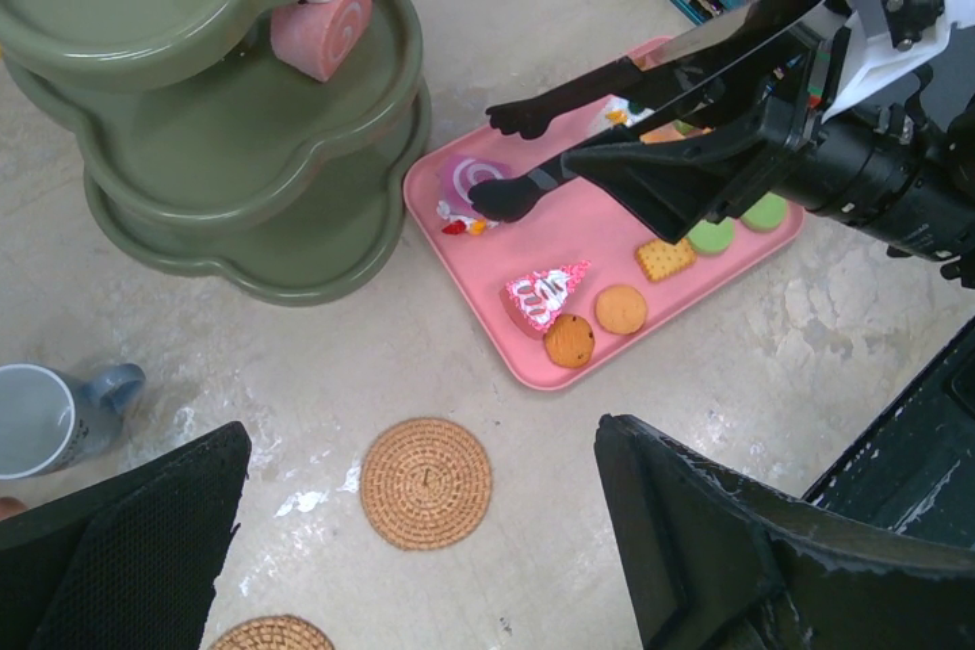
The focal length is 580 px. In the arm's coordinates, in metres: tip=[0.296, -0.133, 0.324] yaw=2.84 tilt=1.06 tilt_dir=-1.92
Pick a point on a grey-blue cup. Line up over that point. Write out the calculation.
Grey-blue cup: pixel (37, 419)
Where the gripper would land: (418, 453)
Gap right in the image ≈ -0.257 m
Gap up in the image ≈ 0.021 m
Image right, in the arm's axes = (cos(yaw), sin(yaw)) = (cos(2.84), sin(2.84)) = (-0.955, 0.297)
Image up, in the arm's axes = (-sin(yaw), cos(yaw)) = (-0.297, -0.955)
Move = gap right · image right + gap up · image up = -0.257 · (-0.955, 0.297) + 0.021 · (-0.297, -0.955) = (0.239, -0.096) m
New position = tip + move = (0.296, -0.133) + (0.239, -0.096) = (0.535, -0.229) m
Length of the move = √(0.239² + (-0.096)²) = 0.258 m
Lined up already (within 0.02 m)? 0.258 ≥ 0.02, so no
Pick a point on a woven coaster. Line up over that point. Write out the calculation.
Woven coaster: pixel (427, 481)
Where the gripper would land: (418, 453)
Gap right in the image ≈ 0.007 m
Gap up in the image ≈ -0.021 m
Image right, in the arm's axes = (cos(yaw), sin(yaw)) = (cos(2.84), sin(2.84)) = (-0.955, 0.297)
Image up, in the arm's axes = (-sin(yaw), cos(yaw)) = (-0.297, -0.955)
Move = gap right · image right + gap up · image up = 0.007 · (-0.955, 0.297) + (-0.021) · (-0.297, -0.955) = (0.000, 0.022) m
New position = tip + move = (0.296, -0.133) + (0.000, 0.022) = (0.296, -0.111) m
Length of the move = √(0.000² + 0.022²) = 0.022 m
Lined up already (within 0.02 m)? 0.022 ≥ 0.02, so no
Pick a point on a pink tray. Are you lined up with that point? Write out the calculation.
Pink tray: pixel (578, 229)
Where the gripper would land: (418, 453)
Gap right in the image ≈ 0.133 m
Gap up in the image ≈ 0.186 m
Image right, in the arm's axes = (cos(yaw), sin(yaw)) = (cos(2.84), sin(2.84)) = (-0.955, 0.297)
Image up, in the arm's axes = (-sin(yaw), cos(yaw)) = (-0.297, -0.955)
Move = gap right · image right + gap up · image up = 0.133 · (-0.955, 0.297) + 0.186 · (-0.297, -0.955) = (-0.182, -0.138) m
New position = tip + move = (0.296, -0.133) + (-0.182, -0.138) = (0.114, -0.271) m
Length of the move = √((-0.182)² + (-0.138)²) = 0.228 m
Lined up (within 0.02 m)? 0.228 ≥ 0.02, so no
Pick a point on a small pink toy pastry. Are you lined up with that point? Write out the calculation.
Small pink toy pastry: pixel (535, 294)
Where the gripper would land: (418, 453)
Gap right in the image ≈ 0.086 m
Gap up in the image ≈ 0.117 m
Image right, in the arm's axes = (cos(yaw), sin(yaw)) = (cos(2.84), sin(2.84)) = (-0.955, 0.297)
Image up, in the arm's axes = (-sin(yaw), cos(yaw)) = (-0.297, -0.955)
Move = gap right · image right + gap up · image up = 0.086 · (-0.955, 0.297) + 0.117 · (-0.297, -0.955) = (-0.117, -0.086) m
New position = tip + move = (0.296, -0.133) + (-0.117, -0.086) = (0.179, -0.219) m
Length of the move = √((-0.117)² + (-0.086)²) = 0.145 m
Lined up (within 0.02 m)? 0.145 ≥ 0.02, so no
